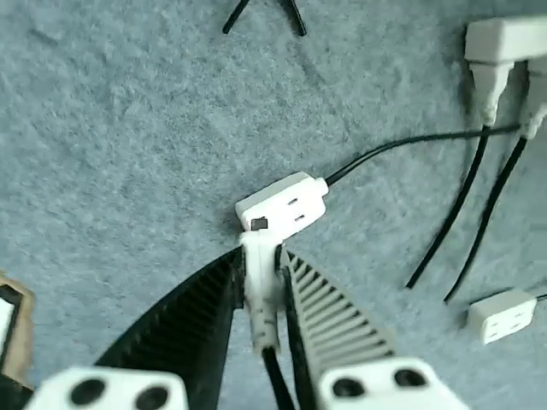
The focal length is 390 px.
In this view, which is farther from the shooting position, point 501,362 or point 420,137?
point 501,362

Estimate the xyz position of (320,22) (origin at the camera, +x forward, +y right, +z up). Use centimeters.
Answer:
(21.7, 2.6, 10.2)

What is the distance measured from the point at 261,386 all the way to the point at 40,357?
15.1 cm

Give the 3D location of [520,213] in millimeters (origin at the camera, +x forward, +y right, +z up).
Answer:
(298, 189, -6)

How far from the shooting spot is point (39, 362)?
24.2 centimetres

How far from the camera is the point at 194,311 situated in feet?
0.327

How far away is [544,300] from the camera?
34.0cm

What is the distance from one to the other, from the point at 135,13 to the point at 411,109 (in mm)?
169

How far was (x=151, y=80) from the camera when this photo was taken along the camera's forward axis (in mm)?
206

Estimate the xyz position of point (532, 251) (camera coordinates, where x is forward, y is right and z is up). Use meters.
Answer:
(0.314, 0.210, -0.037)

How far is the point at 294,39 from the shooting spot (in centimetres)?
21.6

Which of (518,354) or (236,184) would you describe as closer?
(236,184)

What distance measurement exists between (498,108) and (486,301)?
157mm

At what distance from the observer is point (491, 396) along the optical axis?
0.367 metres

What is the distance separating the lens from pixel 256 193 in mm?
238

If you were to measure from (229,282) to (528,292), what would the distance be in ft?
1.051

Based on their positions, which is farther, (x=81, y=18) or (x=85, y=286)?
(x=85, y=286)

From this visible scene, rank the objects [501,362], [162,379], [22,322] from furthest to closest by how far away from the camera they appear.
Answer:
[501,362]
[22,322]
[162,379]

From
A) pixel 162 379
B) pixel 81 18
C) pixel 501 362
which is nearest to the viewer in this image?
pixel 162 379

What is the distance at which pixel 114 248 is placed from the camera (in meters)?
0.230

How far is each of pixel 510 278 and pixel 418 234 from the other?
10.6 centimetres

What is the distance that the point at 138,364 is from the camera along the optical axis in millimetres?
80

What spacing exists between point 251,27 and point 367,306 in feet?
0.679
